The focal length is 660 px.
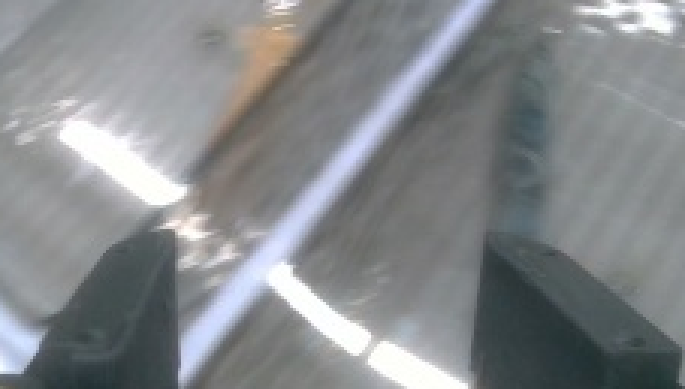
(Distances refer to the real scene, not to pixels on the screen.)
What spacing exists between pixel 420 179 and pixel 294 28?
0.088 metres

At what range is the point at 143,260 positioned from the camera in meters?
0.088

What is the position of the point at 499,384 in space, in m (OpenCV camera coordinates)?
(0.022, 0.027, 0.094)

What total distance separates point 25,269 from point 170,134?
0.252 ft

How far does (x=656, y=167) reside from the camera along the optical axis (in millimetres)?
254

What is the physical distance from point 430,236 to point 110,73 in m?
0.149

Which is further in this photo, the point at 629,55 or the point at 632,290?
the point at 629,55

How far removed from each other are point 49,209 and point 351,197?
11.7cm

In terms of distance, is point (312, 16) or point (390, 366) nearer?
point (390, 366)

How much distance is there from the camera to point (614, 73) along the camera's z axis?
0.273m

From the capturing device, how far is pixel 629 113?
0.265 metres

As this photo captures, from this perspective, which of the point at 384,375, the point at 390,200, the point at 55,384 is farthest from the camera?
the point at 390,200

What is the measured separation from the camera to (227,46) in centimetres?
28.0

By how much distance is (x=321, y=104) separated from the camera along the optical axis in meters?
0.266

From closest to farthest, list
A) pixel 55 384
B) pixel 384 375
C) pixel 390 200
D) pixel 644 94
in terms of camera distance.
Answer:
pixel 55 384, pixel 384 375, pixel 390 200, pixel 644 94

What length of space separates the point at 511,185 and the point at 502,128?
0.024 meters

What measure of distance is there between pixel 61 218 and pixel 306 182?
0.095m

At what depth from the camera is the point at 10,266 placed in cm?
23.4

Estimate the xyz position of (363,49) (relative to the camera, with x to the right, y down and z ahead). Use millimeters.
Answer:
(8, -59, 278)

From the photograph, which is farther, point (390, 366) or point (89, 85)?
point (89, 85)

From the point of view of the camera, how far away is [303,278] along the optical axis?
0.767 feet

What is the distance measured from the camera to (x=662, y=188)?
0.251 metres

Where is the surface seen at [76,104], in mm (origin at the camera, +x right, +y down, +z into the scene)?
(-111, -38, 266)
